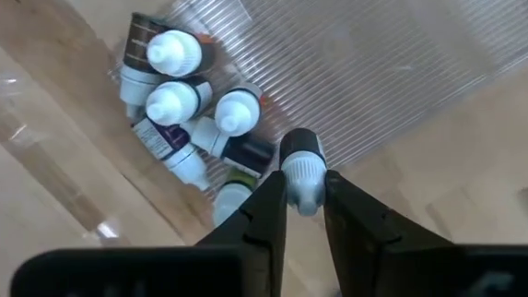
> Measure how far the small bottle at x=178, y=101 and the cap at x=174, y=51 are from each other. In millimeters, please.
19
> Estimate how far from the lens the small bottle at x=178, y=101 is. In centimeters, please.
11.7
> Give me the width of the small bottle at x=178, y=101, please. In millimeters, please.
17
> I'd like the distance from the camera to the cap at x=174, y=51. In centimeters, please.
11.1
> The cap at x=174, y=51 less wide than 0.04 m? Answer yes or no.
yes
